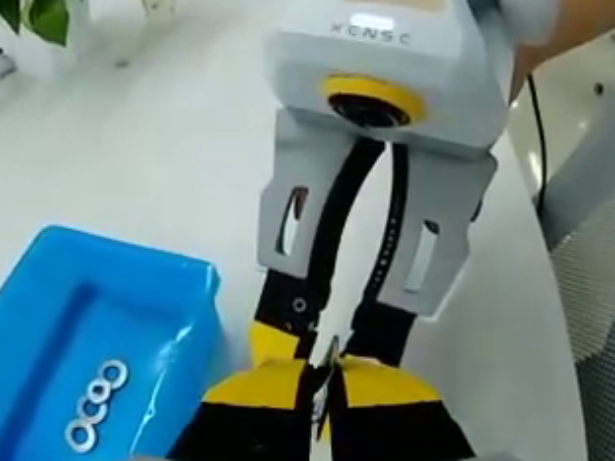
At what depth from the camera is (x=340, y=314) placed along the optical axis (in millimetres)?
249

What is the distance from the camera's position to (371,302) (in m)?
0.15

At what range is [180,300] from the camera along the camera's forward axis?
227mm

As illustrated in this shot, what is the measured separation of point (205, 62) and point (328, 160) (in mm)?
416

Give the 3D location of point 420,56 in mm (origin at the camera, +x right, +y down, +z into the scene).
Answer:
(25, -38, 83)

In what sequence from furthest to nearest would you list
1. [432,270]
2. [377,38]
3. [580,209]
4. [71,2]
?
[71,2] > [580,209] > [432,270] > [377,38]

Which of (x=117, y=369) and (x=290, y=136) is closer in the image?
(x=290, y=136)

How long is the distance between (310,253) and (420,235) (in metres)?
0.04

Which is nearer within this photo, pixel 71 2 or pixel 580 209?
pixel 580 209

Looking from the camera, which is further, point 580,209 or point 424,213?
point 580,209

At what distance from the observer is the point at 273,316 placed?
16.1cm

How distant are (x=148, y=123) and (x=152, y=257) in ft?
0.78

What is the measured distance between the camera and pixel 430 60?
8.3cm

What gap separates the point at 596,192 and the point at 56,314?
1.290 ft

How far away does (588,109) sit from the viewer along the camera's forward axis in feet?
6.25

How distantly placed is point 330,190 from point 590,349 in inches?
9.43

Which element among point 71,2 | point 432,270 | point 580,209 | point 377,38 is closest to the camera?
point 377,38

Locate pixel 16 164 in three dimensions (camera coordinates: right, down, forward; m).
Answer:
(-0.302, -0.057, 0.351)

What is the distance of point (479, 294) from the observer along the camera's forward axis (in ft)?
0.83

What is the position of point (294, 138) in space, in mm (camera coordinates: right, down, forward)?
(-5, -35, 156)

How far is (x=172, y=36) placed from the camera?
0.57 meters

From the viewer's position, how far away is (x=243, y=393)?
9.5 cm

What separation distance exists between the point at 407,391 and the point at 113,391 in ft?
0.59
